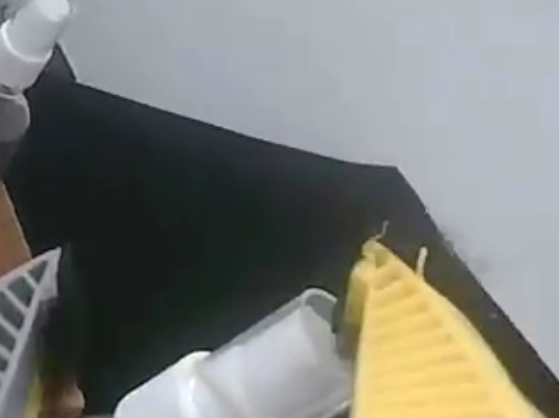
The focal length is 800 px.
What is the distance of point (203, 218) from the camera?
53.3 centimetres

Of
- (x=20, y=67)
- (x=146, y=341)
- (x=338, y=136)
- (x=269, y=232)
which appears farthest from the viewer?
(x=338, y=136)

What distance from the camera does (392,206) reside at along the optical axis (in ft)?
2.400

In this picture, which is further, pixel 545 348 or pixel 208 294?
pixel 545 348

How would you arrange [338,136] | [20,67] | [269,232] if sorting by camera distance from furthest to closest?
[338,136], [269,232], [20,67]

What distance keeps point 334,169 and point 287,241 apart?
16.0 centimetres

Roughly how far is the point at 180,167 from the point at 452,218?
26.9 centimetres

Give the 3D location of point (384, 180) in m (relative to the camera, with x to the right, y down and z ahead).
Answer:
(0.093, -0.027, 0.746)

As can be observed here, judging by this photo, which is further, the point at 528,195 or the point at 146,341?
the point at 528,195

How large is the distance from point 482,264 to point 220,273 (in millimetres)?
292

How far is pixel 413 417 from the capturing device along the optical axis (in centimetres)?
9.5

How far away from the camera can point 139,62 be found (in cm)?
94.8

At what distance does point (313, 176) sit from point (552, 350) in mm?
224

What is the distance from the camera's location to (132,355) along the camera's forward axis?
0.400 meters

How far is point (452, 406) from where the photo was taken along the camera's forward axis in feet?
0.317

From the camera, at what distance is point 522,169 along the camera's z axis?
2.234ft

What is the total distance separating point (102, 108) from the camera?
0.554 metres

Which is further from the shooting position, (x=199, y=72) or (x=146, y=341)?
(x=199, y=72)

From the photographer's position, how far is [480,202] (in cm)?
70.4

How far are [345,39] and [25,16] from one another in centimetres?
51.6

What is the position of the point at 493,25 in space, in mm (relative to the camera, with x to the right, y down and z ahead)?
(174, -152, 680)

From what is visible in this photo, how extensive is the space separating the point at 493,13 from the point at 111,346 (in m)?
0.446

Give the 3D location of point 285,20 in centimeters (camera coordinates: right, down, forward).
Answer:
(0.8, -19.0, 80.1)
